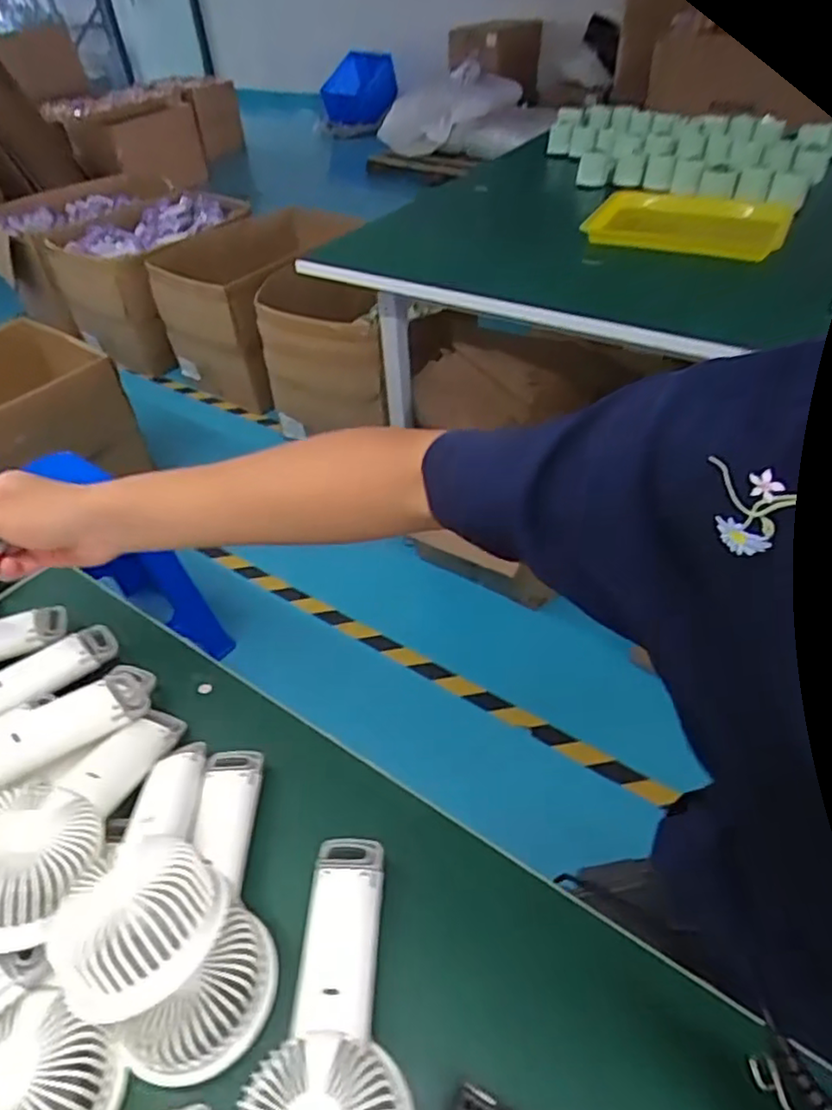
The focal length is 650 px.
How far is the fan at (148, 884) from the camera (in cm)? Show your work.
Opposite edges: (204, 758), (55, 980)
True size ≈ 16.4 cm
Size in pixels = √((204 - 55)² + (980 - 758)²) = 267 px
Distance from the camera = focal length × true size / size in pixels = 650 × 16.4 / 267 = 39.9 cm
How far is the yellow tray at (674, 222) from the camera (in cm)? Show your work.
Opposite edges: (586, 219), (787, 238)
True size ≈ 38.4 cm
Size in pixels = √((787 - 586)² + (238 - 219)²) = 202 px
Distance from the camera = focal length × true size / size in pixels = 650 × 38.4 / 202 = 123.6 cm
